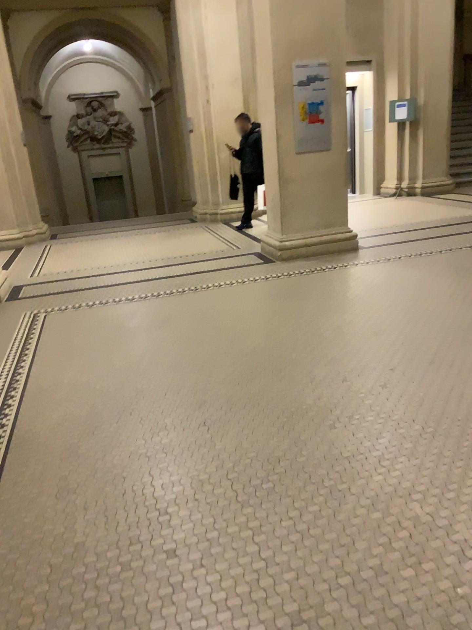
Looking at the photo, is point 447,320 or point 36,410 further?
point 447,320

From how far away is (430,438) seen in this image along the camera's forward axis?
2.38 metres

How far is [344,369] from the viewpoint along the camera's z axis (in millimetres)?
3141

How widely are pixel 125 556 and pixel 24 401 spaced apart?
156cm

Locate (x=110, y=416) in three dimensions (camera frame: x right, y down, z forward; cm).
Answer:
(-68, 59, 284)

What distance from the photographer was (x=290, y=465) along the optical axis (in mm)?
2268

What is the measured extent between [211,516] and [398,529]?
69 centimetres

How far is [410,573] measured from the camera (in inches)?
65.6

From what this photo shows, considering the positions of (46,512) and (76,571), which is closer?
(76,571)

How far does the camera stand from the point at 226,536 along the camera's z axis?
1887mm

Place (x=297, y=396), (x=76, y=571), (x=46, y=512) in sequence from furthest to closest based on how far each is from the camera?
(x=297, y=396) → (x=46, y=512) → (x=76, y=571)

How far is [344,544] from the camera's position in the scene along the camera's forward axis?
1.81 metres

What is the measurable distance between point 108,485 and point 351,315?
7.81 ft

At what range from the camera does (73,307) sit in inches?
197

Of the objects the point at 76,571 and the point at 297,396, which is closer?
the point at 76,571

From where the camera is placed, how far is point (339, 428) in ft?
8.27

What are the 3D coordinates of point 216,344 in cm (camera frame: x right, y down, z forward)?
(-13, 26, 370)

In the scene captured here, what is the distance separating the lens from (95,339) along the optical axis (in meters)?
3.99

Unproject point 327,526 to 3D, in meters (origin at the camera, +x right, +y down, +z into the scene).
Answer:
(0.33, 0.79, 1.89)

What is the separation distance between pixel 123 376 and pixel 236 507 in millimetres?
1508

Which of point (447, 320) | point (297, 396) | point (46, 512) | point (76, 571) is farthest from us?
point (447, 320)

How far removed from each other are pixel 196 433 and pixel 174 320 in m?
1.80

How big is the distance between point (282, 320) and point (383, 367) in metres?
1.11
